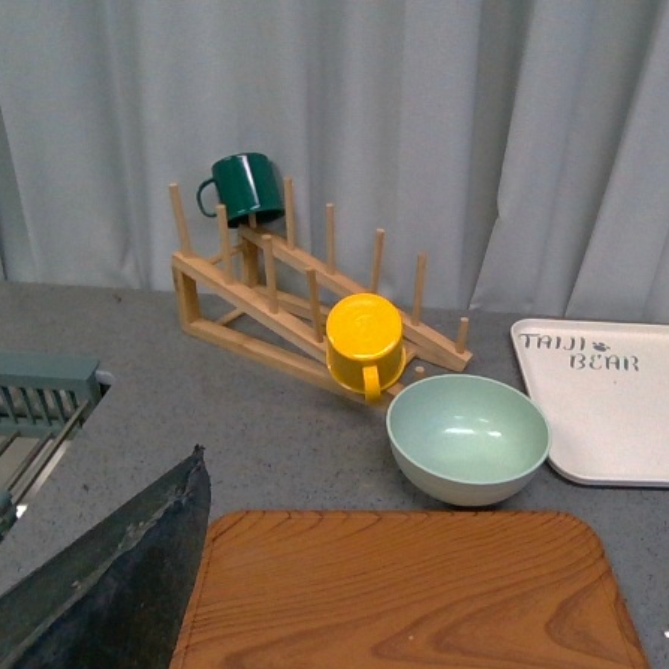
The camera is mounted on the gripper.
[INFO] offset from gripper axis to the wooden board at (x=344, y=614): 0.046 m to the left and 0.272 m down
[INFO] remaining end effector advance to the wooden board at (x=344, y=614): 0.182 m
